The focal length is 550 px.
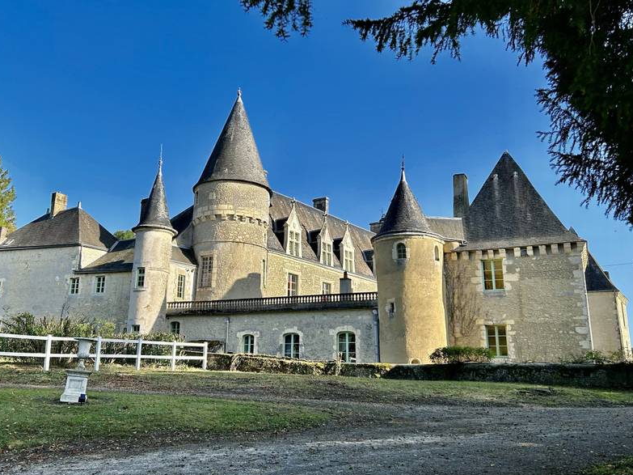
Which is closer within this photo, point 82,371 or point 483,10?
point 483,10

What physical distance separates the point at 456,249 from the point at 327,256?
14355 millimetres

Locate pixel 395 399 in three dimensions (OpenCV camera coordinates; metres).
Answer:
(1.68, 3.45, 11.70)

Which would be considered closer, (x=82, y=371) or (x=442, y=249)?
(x=82, y=371)

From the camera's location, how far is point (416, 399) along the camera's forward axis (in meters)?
11.8

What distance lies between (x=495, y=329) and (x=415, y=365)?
242 inches

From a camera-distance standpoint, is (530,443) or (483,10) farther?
(530,443)

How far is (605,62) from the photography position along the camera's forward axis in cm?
409

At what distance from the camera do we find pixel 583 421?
8561 millimetres

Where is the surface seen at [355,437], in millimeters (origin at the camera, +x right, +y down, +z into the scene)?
(492, 2551, 6976)

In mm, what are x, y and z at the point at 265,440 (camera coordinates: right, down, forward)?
(-635, 2522, 6730)

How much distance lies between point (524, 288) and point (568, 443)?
53.4ft

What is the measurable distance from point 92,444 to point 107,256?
1079 inches

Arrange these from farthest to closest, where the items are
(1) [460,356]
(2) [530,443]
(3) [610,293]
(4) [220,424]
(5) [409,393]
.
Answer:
(3) [610,293] > (1) [460,356] > (5) [409,393] > (4) [220,424] > (2) [530,443]

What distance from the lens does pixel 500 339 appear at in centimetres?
2181

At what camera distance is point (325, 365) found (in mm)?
17382

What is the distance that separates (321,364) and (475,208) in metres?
10.5

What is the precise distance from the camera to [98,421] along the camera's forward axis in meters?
7.35

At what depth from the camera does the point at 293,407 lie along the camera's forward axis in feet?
31.1

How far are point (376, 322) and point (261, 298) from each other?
627cm

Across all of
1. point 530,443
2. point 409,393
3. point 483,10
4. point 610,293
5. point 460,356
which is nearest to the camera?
point 483,10

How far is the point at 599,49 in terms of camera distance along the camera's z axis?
4.09 meters

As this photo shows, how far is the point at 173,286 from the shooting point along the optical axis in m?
28.6
